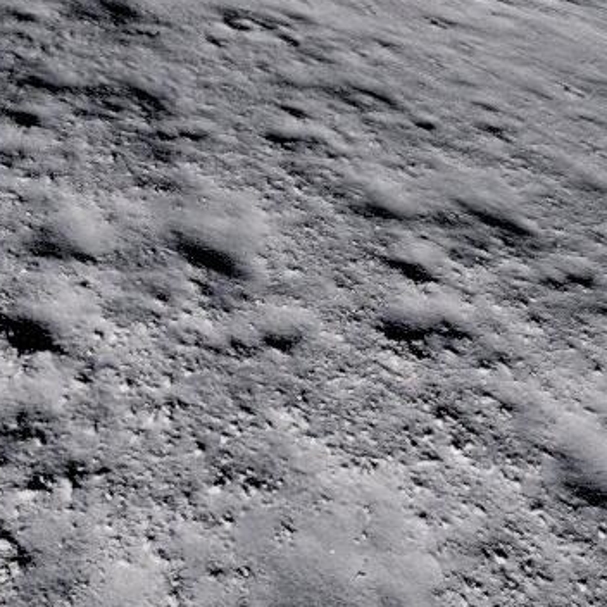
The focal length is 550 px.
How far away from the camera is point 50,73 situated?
8.88 m

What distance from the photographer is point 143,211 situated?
673 centimetres

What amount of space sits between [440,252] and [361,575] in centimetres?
405

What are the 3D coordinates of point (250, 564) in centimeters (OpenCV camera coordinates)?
(-35, 179, 414)

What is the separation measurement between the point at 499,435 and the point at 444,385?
26.3 inches

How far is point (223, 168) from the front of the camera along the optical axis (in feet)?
25.1

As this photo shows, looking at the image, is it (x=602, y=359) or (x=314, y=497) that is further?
(x=602, y=359)

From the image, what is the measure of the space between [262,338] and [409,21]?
474 inches

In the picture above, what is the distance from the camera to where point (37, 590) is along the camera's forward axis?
3882mm

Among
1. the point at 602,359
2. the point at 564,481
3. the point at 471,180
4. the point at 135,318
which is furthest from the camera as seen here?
the point at 471,180

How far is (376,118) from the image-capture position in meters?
9.50

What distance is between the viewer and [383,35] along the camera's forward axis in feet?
42.2

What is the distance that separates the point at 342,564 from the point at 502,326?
3201 mm

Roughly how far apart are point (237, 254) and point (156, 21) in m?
7.62

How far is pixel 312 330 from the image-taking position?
576cm

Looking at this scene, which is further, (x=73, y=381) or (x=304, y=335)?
(x=304, y=335)

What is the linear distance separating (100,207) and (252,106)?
12.0 feet

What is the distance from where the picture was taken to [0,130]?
24.6 feet

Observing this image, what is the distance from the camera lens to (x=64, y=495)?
4310mm

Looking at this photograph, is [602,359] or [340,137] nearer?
[602,359]

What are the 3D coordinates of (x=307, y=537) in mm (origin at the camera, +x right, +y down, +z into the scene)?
(47, 1690, 4320)

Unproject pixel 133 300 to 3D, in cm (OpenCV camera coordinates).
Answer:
(-170, -6, 571)

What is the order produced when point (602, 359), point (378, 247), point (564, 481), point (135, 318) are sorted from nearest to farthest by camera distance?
point (564, 481) → point (135, 318) → point (602, 359) → point (378, 247)
